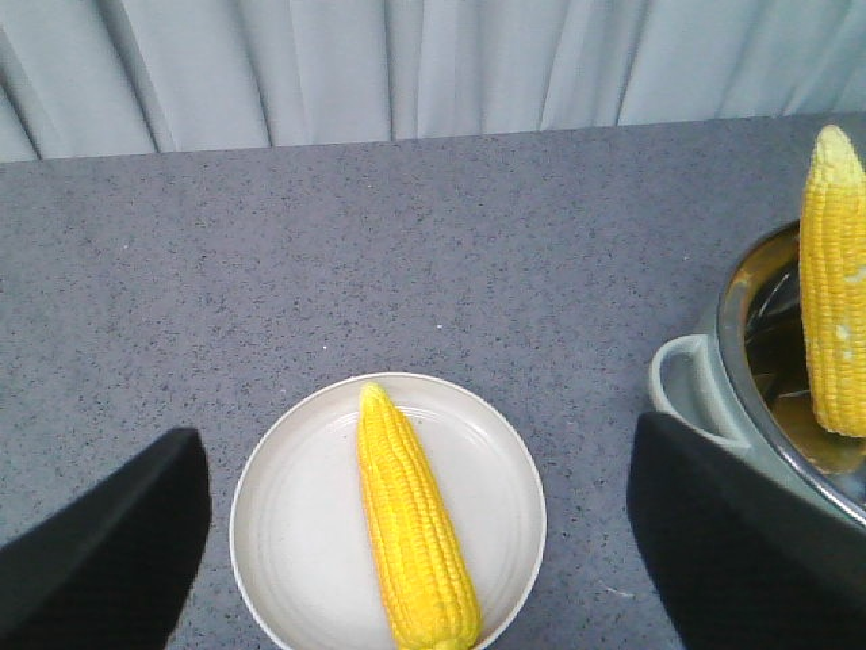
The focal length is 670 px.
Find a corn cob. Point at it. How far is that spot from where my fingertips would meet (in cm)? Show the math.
Where the fingertips would meet: at (419, 464), depth: about 12.0 cm
Corn cob: at (425, 582), depth: about 36.1 cm
Forward = object depth - fingertip depth = 36.1 - 12.0 = 24.1 cm
Right of the fingertips: about 0.4 cm
Down from the fingertips: about 12.3 cm
Distance = sqrt(forward^2 + right^2 + down^2) = sqrt(24.1^2 + 0.4^2 + 12.3^2) = 27.1 cm
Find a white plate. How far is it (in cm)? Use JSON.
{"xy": [302, 561], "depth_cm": 41.7}
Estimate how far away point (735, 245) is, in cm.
59.4
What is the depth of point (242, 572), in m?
0.395
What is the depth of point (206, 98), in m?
0.660
